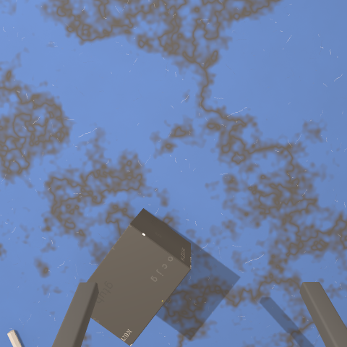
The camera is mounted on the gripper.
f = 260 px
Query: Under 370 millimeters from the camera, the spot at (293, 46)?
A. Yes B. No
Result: A.
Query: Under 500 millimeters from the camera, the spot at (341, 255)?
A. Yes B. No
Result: A.
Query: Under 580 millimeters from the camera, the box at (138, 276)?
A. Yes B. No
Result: A.
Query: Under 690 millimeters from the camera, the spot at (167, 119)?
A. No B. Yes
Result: B.
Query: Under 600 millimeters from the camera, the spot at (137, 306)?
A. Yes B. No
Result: A.
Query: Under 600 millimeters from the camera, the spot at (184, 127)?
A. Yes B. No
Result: A.
